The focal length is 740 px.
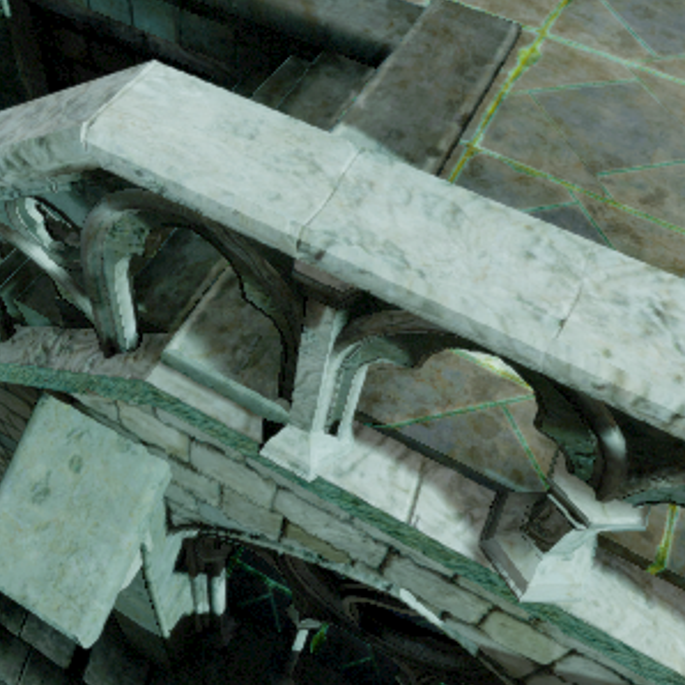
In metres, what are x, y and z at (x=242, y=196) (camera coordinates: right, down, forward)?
(-0.25, -0.36, 1.75)

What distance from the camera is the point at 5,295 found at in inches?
151

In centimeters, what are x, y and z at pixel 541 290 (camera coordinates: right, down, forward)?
(45, -13, 171)

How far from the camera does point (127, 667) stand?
25.0ft

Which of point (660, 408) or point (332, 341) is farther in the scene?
point (332, 341)

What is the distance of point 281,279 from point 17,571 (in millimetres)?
2463

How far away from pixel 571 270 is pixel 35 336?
9.23 ft

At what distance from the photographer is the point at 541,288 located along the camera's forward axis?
1.72 meters

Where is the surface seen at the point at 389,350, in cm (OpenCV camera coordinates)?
(13, 1, 220)

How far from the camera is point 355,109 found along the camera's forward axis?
12.0 ft

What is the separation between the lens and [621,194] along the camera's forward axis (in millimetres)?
3711

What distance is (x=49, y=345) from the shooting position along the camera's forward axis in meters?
3.50

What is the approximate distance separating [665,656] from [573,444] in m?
0.98

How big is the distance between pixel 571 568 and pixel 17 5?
5535mm

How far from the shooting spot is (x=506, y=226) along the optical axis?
1805mm

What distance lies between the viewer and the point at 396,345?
2.17 m

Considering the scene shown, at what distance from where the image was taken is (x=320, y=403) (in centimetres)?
257

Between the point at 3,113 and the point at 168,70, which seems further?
the point at 3,113

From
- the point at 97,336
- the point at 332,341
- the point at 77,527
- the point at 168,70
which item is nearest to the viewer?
the point at 168,70

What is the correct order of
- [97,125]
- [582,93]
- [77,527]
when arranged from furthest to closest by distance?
1. [582,93]
2. [77,527]
3. [97,125]

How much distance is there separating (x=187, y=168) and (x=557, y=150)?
261 centimetres

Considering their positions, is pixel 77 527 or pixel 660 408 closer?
pixel 660 408

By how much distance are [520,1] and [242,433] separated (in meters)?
3.41
